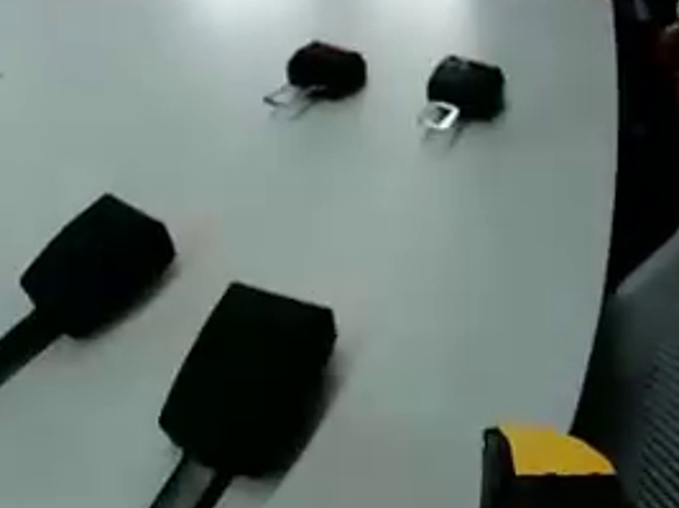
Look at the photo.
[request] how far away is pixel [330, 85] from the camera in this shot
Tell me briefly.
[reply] In camera coordinates, pixel [330, 85] has a depth of 0.389 m.
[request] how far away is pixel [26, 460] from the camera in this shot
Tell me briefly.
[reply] In camera coordinates, pixel [26, 460] has a depth of 0.198 m.
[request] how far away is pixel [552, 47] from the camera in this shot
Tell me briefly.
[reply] In camera coordinates, pixel [552, 47] has a depth of 0.443 m.
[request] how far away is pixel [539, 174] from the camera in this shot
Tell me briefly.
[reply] In camera coordinates, pixel [539, 174] has a depth of 0.326 m.
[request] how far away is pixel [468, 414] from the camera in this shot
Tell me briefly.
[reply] In camera coordinates, pixel [468, 414] has a depth of 0.222 m.
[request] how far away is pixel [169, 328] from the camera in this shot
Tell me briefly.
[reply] In camera coordinates, pixel [169, 328] has a depth of 0.253 m.
